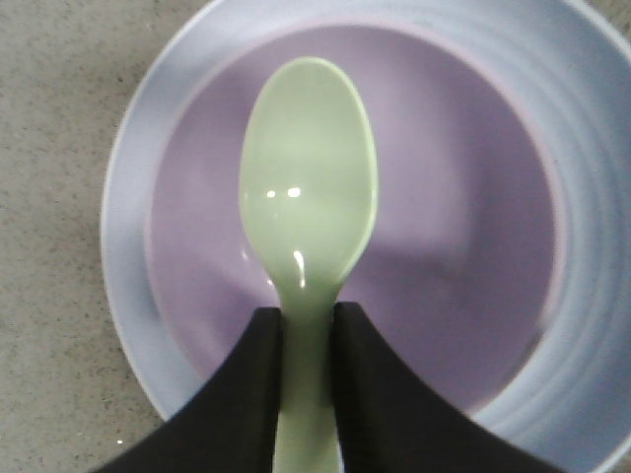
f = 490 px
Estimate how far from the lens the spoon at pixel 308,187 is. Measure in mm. Depth: 123 millimeters.
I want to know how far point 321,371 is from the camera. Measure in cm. It's roughly 11.3 centimeters from the lens.
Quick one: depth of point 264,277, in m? Approximately 0.214 meters.
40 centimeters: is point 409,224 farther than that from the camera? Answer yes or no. no
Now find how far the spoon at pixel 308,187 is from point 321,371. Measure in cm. Roughly 4.4 centimeters in a straight line.
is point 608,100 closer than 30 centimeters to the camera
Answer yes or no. yes
